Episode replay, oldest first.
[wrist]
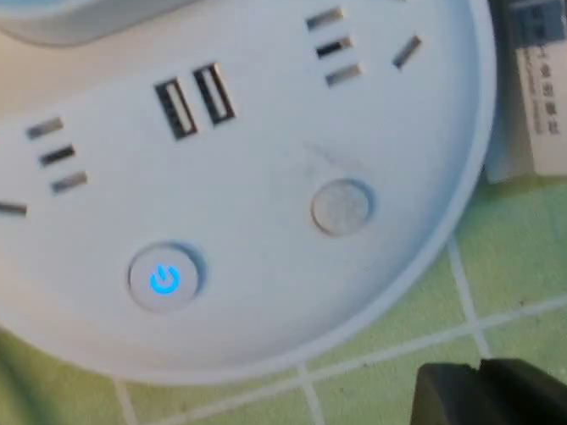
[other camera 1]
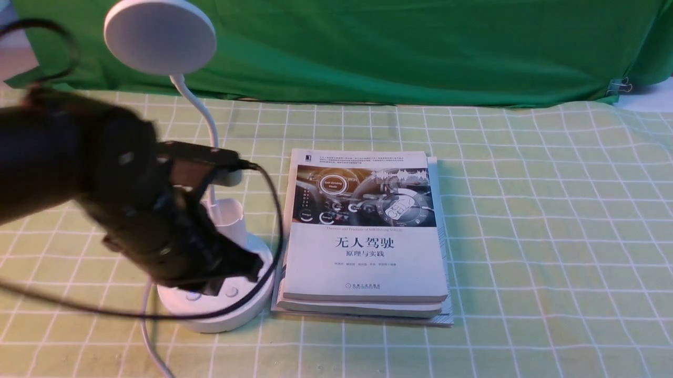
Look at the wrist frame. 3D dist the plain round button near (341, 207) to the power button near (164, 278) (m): 0.04
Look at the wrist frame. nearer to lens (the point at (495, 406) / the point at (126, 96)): point at (495, 406)
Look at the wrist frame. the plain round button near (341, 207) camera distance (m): 0.17
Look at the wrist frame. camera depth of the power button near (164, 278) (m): 0.17
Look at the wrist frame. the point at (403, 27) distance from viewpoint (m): 0.17
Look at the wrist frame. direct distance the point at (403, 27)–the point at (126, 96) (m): 0.06
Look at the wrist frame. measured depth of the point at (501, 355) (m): 0.22
